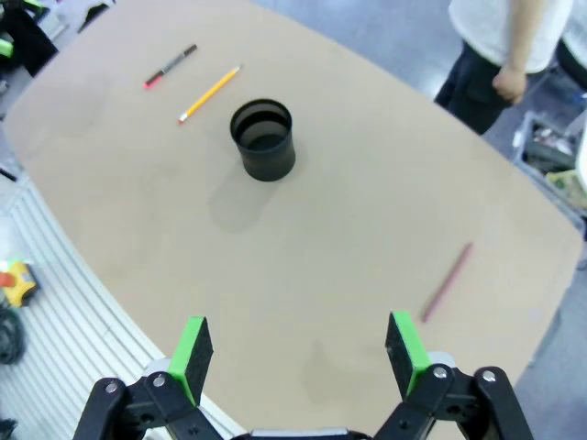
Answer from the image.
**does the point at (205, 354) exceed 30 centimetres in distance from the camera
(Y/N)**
N

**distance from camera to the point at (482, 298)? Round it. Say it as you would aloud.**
forty-four centimetres

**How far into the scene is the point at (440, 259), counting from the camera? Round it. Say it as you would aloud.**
forty-six centimetres

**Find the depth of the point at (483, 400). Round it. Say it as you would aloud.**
eight centimetres

